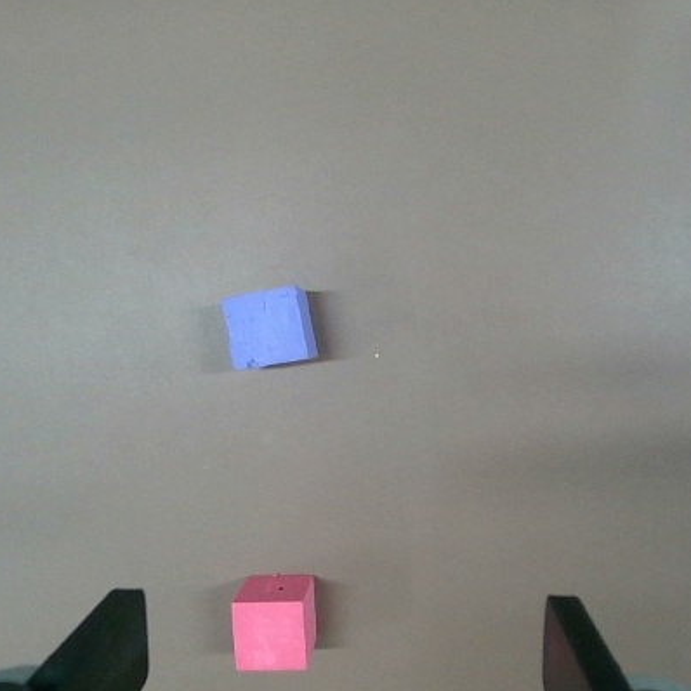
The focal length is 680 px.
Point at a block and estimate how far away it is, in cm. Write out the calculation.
Pixel: (273, 605)
Edges: (274, 575), (274, 671)
Apparent span = 671 - 575 = 96 px
Actual span ≈ 8.0 cm
Distance from the camera = focal length × actual span / apparent span = 680 × 8.0 / 96 = 56.7 cm
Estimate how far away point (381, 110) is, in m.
0.575
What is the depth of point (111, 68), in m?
0.578
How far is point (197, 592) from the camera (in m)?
0.610
